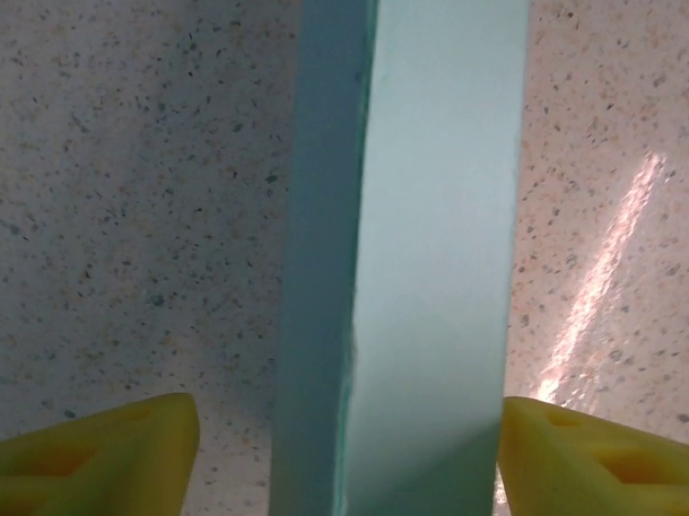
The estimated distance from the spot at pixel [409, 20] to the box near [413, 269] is 4 cm.
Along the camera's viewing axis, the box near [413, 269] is 8 cm out.
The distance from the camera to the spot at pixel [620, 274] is 18 cm.
